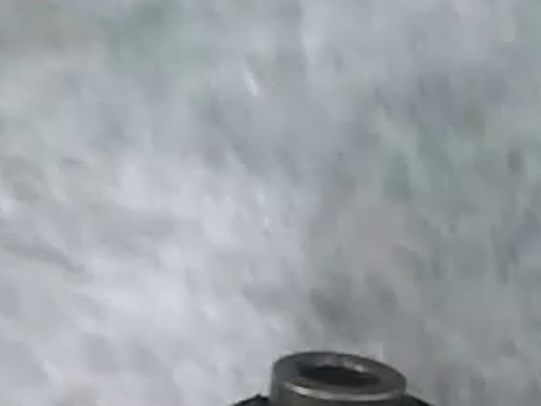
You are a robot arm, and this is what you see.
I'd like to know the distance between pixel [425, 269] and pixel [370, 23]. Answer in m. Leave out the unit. 0.037
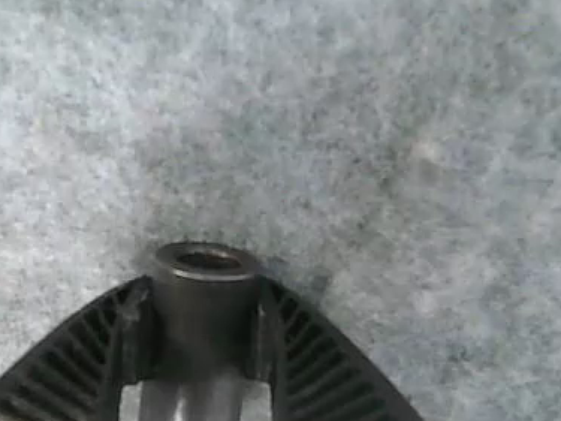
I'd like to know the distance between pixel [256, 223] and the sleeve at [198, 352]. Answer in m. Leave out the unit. 0.025
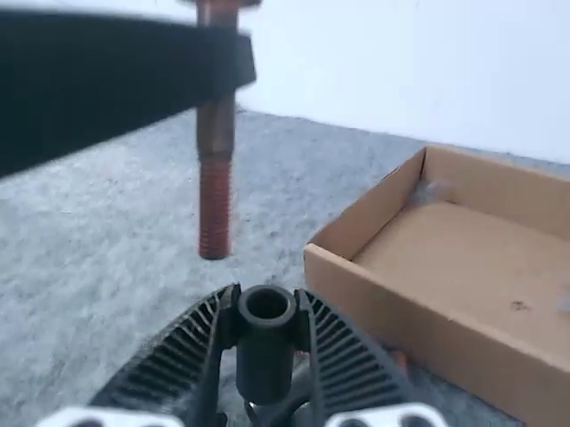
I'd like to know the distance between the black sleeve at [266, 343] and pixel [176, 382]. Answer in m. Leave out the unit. 0.037
